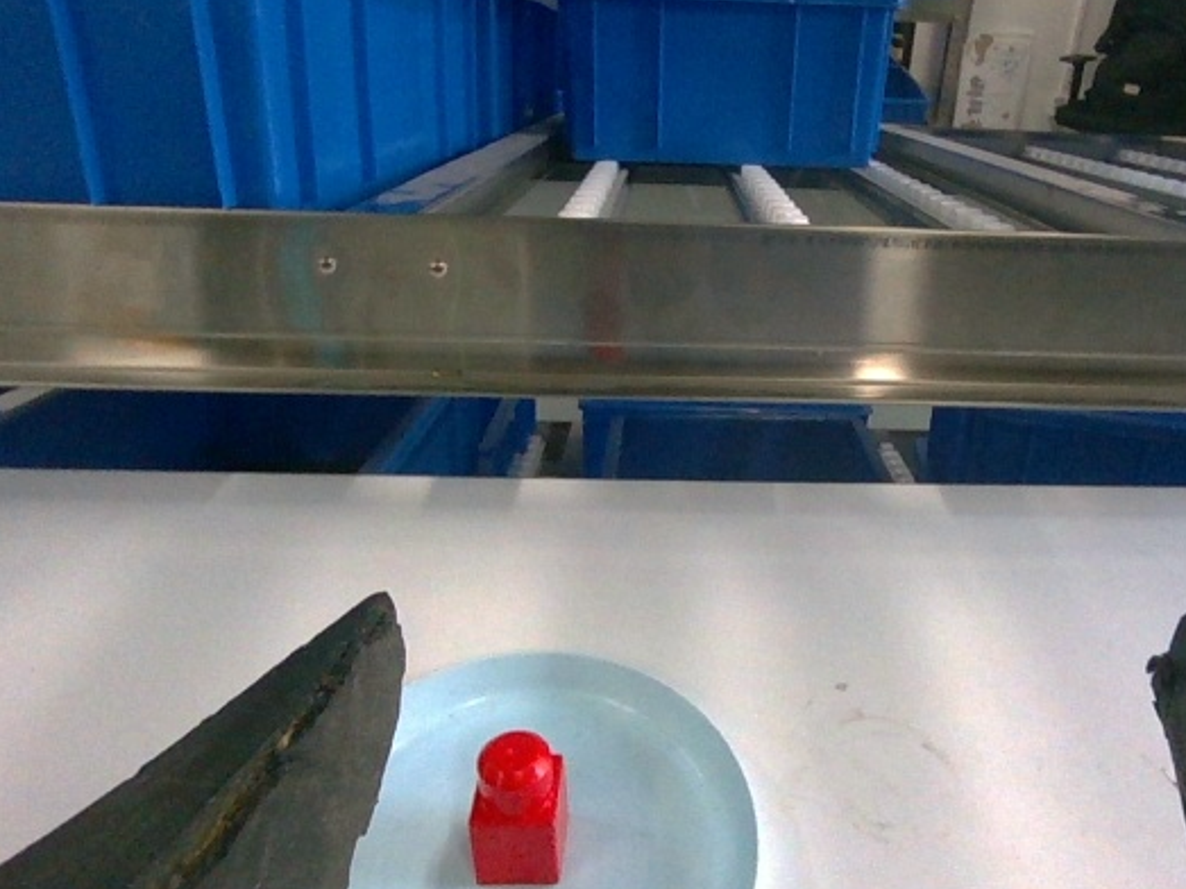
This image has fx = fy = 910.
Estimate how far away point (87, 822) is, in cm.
6.6
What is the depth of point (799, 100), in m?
0.932
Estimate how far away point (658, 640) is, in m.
0.458
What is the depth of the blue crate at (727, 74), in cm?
93.3
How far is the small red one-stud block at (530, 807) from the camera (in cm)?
32.3
